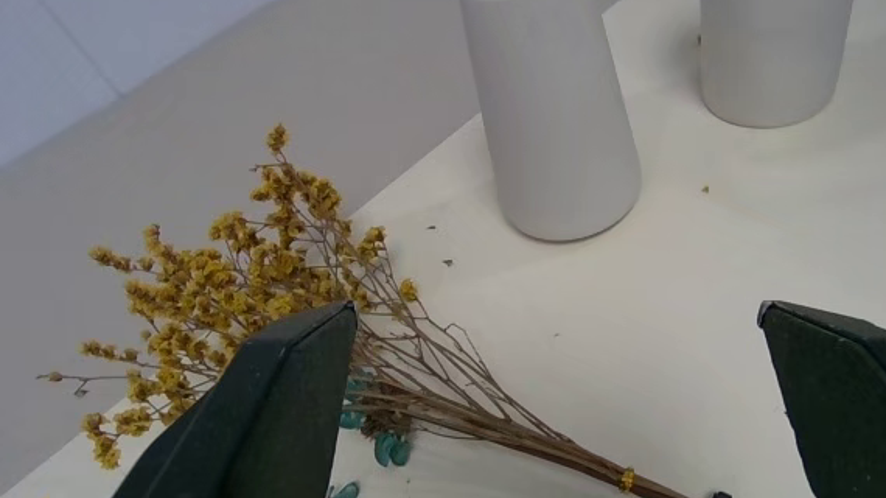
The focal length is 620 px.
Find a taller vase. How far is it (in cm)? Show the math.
Position in the image: (565, 159)
Edges: (481, 103), (614, 70)
Apparent size = √((614 − 481)² + (103 − 70)²) = 137 px
True size ≈ 6.6 cm
Depth = focal length × true size ÷ apparent size = 620 × 6.6 ÷ 137 = 29.9 cm
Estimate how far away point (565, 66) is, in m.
0.27
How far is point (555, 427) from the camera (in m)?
0.27
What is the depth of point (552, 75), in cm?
27.1
